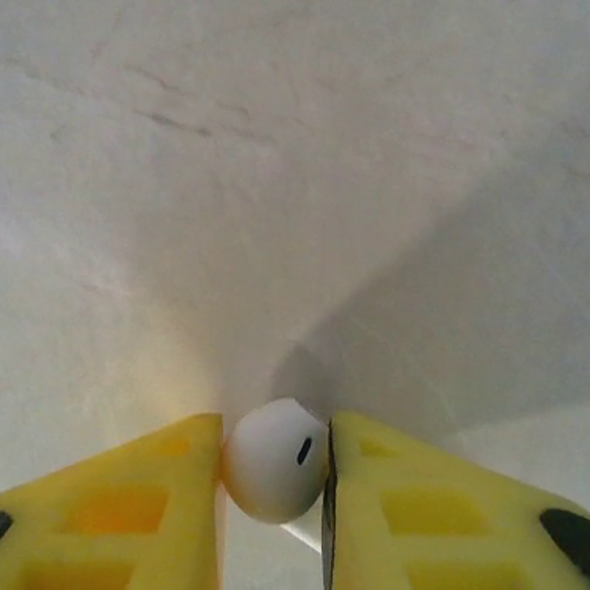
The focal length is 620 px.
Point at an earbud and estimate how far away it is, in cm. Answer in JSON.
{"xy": [273, 459], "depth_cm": 8.1}
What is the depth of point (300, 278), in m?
0.085
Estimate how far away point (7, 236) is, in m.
0.086
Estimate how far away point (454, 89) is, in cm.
7.4
